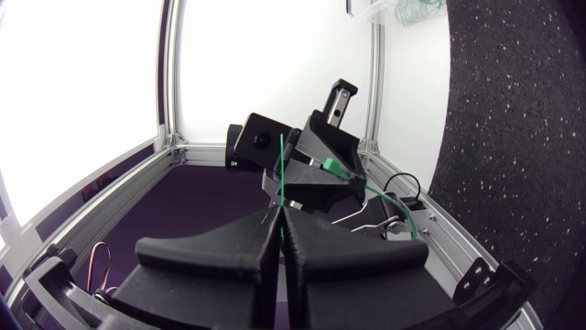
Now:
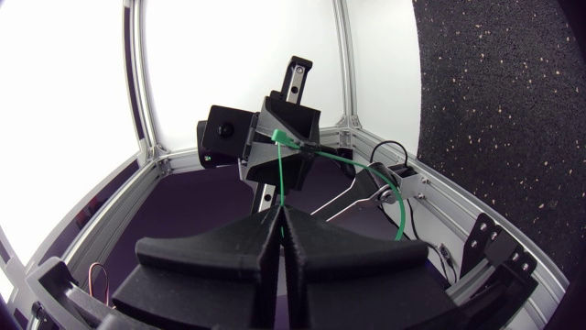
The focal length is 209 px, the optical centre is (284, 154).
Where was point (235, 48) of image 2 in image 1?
[270, 53]
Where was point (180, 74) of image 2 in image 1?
[212, 69]
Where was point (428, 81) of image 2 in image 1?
[452, 121]
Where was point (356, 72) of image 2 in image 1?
[383, 98]
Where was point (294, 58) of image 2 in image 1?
[341, 81]
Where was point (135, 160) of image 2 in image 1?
[152, 144]
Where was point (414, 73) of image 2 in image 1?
[440, 110]
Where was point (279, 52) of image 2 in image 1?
[315, 68]
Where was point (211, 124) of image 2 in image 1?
[247, 131]
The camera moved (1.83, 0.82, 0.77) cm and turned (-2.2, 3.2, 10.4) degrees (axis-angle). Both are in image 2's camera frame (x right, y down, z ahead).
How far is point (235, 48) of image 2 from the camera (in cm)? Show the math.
Same point in image 1: (270, 53)
Lens distortion: too large to triangulate
Depth by eye ~ 63.0 cm
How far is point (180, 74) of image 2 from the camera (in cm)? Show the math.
Same point in image 1: (212, 69)
Lens distortion: too large to triangulate
Depth by eye ~ 62.7 cm
